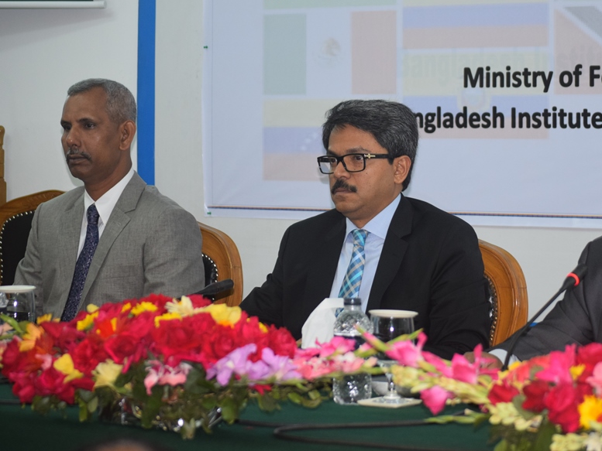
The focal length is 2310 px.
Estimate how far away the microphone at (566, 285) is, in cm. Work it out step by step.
Edges: (586, 267), (502, 365)
Actual span across the view ≈ 23.1 cm
Span in the image = √((586 − 502)² + (365 − 267)²) = 129 px
Depth = focal length × actual span ÷ span in the image = 2310 × 23.1 ÷ 129 = 413.7 cm
